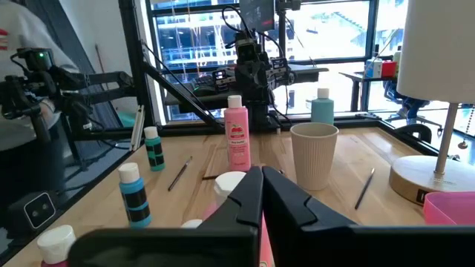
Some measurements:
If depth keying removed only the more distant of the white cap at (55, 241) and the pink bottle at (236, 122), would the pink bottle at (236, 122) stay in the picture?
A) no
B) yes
A

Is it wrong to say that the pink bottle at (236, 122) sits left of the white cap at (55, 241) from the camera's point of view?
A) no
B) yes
B

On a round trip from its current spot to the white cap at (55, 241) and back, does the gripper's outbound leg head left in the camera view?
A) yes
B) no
A

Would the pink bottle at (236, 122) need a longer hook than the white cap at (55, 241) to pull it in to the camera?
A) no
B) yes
B

